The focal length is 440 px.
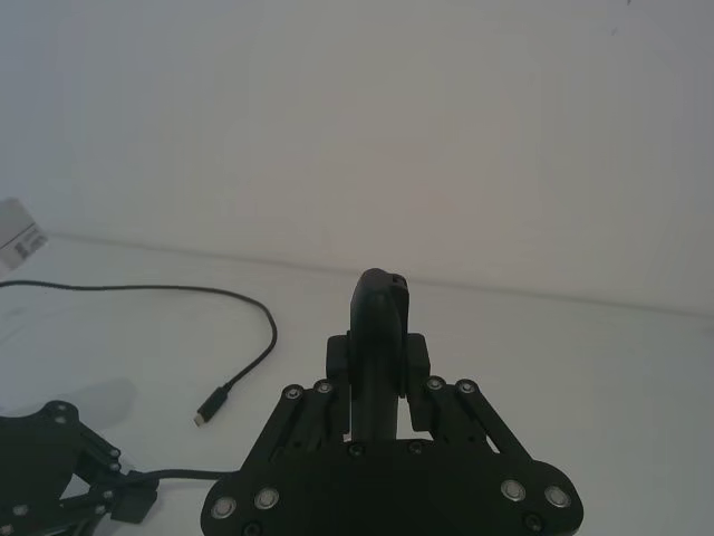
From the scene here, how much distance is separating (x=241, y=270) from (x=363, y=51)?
292mm

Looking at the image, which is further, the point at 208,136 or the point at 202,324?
the point at 208,136

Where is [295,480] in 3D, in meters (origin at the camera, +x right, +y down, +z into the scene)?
(-0.015, 0.050, 0.103)

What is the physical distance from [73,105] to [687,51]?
0.704 meters

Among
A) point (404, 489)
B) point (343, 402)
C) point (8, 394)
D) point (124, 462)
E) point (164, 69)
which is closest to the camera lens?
point (404, 489)

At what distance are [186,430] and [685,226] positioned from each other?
20.74 inches

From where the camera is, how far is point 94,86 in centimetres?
55.3

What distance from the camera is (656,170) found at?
17.80 inches

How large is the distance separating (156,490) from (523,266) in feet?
1.444

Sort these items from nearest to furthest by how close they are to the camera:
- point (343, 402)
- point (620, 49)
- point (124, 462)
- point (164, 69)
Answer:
1. point (343, 402)
2. point (124, 462)
3. point (620, 49)
4. point (164, 69)

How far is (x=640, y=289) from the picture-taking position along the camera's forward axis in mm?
503

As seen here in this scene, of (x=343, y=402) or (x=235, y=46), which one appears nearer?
(x=343, y=402)

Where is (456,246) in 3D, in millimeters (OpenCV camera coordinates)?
(120, -27, 540)

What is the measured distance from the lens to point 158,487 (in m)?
0.270

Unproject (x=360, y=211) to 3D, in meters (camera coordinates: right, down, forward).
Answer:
(0.002, -0.070, 0.548)

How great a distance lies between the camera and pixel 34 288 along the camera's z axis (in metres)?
0.495

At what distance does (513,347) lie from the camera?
1.314 ft

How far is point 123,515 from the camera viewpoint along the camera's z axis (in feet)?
0.800

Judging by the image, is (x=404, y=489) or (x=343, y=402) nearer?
(x=404, y=489)

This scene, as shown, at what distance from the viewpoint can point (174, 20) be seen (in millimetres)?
494

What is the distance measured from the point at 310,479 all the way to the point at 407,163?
44.5 centimetres

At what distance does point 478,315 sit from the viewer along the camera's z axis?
44.9cm

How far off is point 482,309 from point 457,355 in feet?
0.288
